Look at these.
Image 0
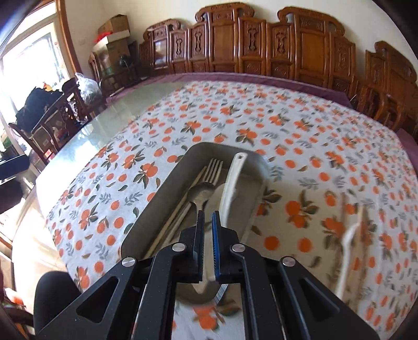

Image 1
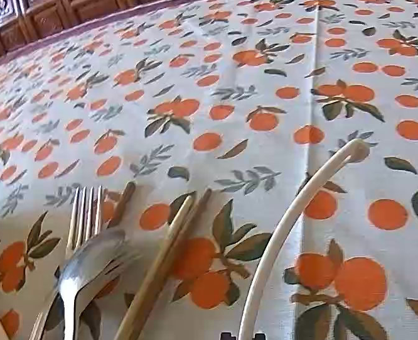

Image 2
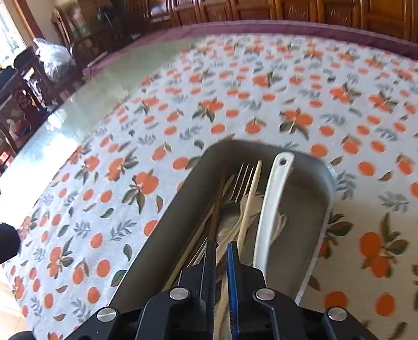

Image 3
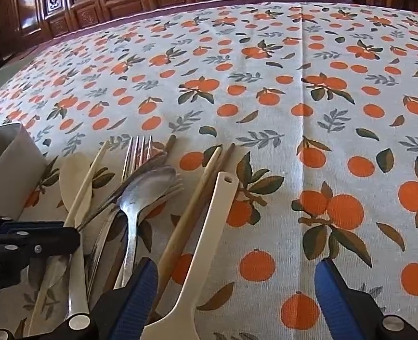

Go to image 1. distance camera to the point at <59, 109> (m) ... 0.411
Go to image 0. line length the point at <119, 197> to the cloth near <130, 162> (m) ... 0.095
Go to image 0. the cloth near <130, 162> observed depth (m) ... 0.332
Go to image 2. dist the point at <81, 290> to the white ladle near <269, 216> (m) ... 0.224
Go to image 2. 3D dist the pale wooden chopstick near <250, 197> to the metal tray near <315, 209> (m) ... 0.066
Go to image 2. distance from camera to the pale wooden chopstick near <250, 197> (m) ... 0.210
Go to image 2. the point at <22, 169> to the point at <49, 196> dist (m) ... 0.249
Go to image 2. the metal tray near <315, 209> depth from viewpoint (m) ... 0.204
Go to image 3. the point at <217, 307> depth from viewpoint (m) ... 0.150
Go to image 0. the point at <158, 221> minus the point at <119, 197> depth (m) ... -0.064
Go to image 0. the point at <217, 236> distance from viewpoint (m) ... 0.090
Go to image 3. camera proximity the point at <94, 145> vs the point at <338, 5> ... point at <94, 145>
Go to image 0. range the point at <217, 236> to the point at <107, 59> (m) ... 2.028
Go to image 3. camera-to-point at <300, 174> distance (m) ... 0.205
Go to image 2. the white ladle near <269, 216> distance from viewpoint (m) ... 0.157
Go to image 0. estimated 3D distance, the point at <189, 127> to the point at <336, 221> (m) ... 0.368
